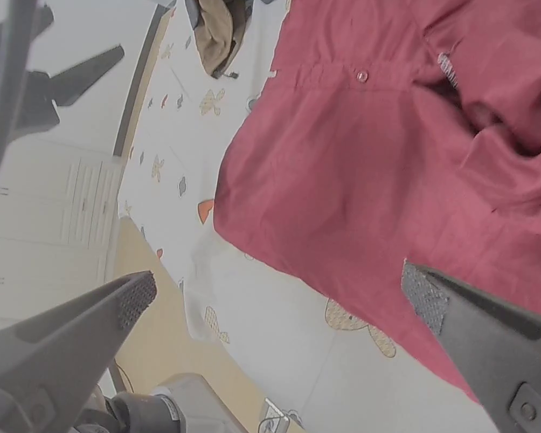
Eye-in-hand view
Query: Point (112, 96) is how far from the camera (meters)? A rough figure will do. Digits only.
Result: 2.44
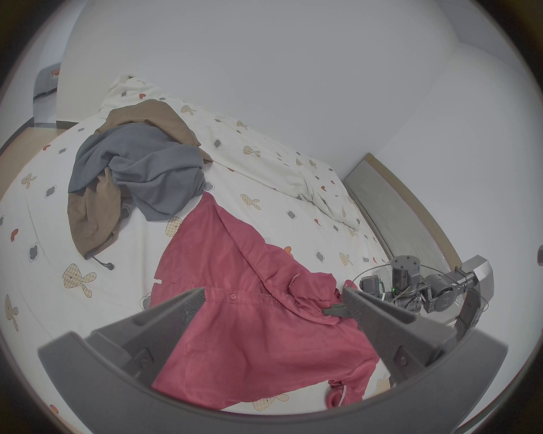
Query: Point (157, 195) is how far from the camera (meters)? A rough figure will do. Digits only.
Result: 0.27
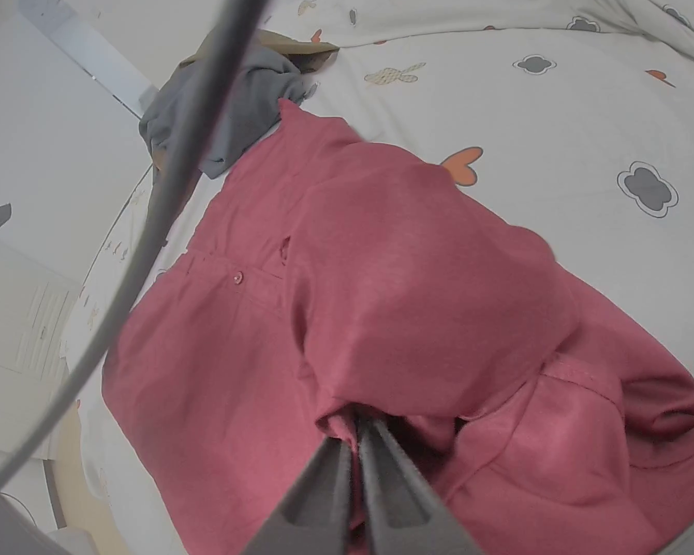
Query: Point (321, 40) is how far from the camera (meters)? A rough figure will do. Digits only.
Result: 0.53
